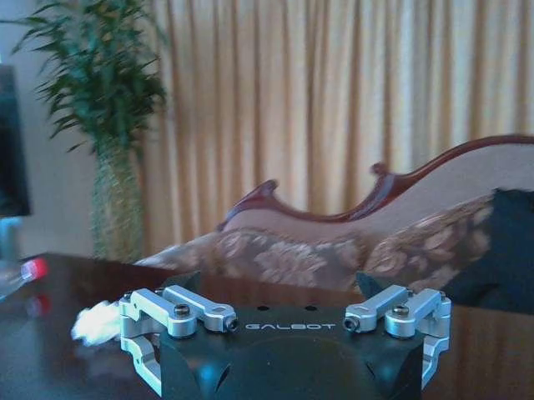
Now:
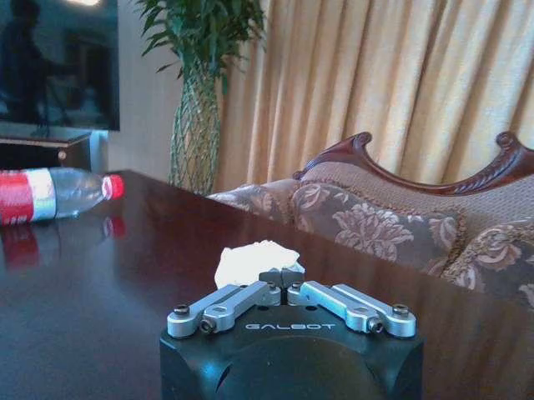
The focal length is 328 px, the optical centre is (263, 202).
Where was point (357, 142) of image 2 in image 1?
[265, 190]
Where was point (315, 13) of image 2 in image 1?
[212, 84]
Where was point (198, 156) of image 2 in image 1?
[121, 226]
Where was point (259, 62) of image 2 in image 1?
[168, 130]
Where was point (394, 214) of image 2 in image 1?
[307, 246]
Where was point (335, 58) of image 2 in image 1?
[236, 120]
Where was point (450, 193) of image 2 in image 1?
[348, 220]
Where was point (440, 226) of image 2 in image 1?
[344, 248]
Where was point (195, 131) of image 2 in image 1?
[115, 203]
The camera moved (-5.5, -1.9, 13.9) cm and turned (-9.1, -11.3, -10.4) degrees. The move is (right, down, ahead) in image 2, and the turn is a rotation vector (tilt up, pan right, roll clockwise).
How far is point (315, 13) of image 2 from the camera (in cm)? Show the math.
Match in image 1: (212, 84)
Lens distortion: small
Corrected for the turn = (212, 84) rotated by (9.1, 11.3, 10.4) degrees = (304, 20)
Disparity in x = 304 − 315 = -11 px
Pixels from centre = 304 − 263 = 41 px
Depth = (focal length × move right − pixels from centre × move ahead) ÷ disparity = (328 × (-5.5) − 41 × 13.9) ÷ (-11) = (-1804 − 569.9) ÷ (-11) = -2373.9 ÷ (-11) = 215.8 cm
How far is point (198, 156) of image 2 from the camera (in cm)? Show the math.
Match in image 1: (121, 226)
Lens distortion: small
Corrected for the turn = (121, 226) rotated by (9.1, 11.3, 10.4) degrees = (195, 155)
Disparity in x = 195 − 198 = -3 px, too small to triangulate
Depth ≈ 215.9 cm
